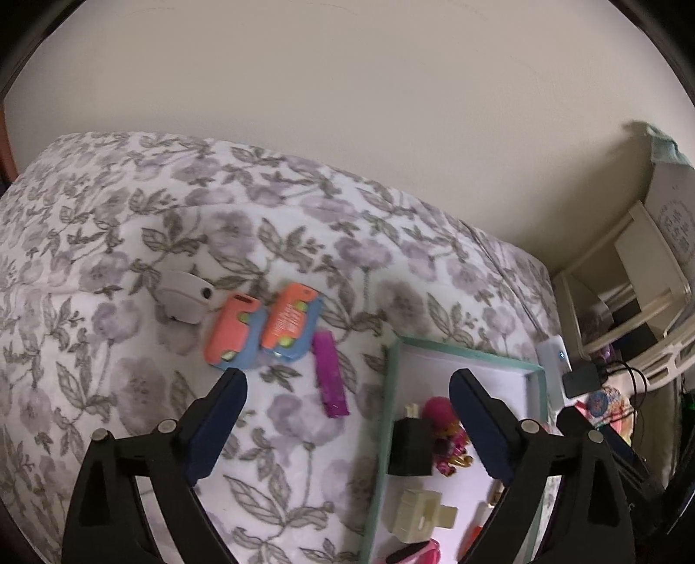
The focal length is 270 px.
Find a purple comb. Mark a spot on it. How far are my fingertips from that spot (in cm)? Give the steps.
Where the fingertips would meet: at (345, 368), depth: about 13.1 cm
Purple comb: at (329, 378), depth: about 22.6 cm
Ahead = object depth - fingertip depth = 22.6 - 13.1 = 9.5 cm
Right of the fingertips: about -1.5 cm
Down from the fingertips: about 3.6 cm
Total distance = sqrt(ahead^2 + right^2 + down^2) = sqrt(9.5^2 + (-1.5)^2 + 3.6^2) = 10.3 cm
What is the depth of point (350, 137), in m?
0.35
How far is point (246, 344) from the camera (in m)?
0.21
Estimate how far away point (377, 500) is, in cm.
17.0
